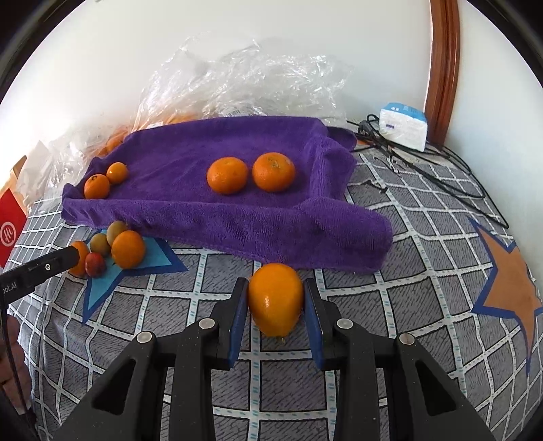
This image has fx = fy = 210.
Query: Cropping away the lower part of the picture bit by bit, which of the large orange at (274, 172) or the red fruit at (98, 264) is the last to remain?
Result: the large orange
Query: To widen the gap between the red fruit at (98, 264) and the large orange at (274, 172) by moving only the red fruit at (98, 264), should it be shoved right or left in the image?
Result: left
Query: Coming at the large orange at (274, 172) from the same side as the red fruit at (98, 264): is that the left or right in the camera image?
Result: left
